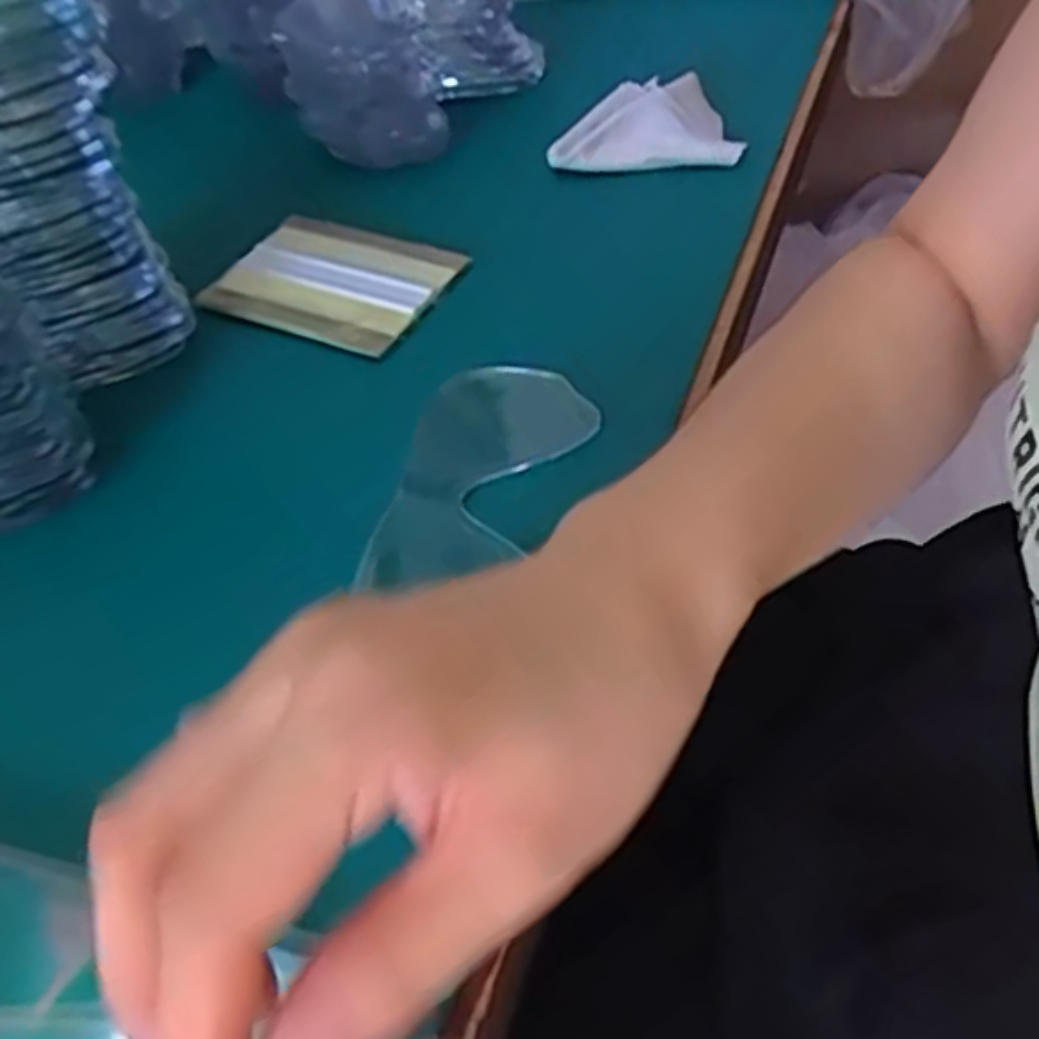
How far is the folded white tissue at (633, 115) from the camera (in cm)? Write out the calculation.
Opposite edges: (546, 155), (746, 144)
Physical span ≈ 10.0 cm
Span in the image = sqrt((746 - 546)^2 + (155 - 144)^2) = 200 px
Focal length ≈ 1000 px
Distance = focal length * physical span / span in the image = 1000 * 10.0 / 200 = 50.0 cm
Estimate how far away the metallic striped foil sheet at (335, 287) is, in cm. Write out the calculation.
Opposite edges: (198, 303), (470, 260)
Physical span ≈ 12.4 cm
Span in the image = sqrt((470 - 198)^2 + (303 - 260)^2) = 275 px
Distance = focal length * physical span / span in the image = 1000 * 12.4 / 275 = 45.1 cm
